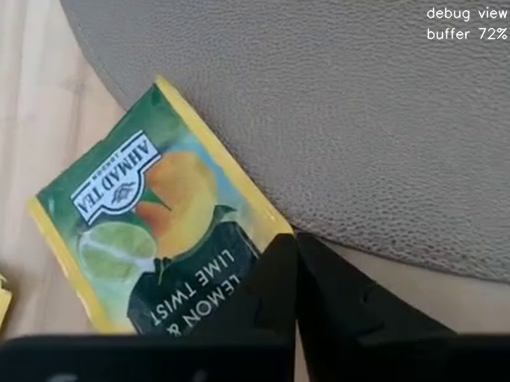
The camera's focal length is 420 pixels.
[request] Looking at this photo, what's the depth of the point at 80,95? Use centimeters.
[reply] 14.7
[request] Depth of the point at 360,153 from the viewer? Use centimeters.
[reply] 11.0
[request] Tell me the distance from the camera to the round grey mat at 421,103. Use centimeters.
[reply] 10.7
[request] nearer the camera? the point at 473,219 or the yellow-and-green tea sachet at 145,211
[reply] point at 473,219
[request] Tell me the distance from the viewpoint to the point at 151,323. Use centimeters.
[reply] 11.2
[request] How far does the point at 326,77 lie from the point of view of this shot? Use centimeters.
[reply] 11.7
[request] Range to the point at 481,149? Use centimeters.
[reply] 10.1
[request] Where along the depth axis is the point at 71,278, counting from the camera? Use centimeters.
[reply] 12.3
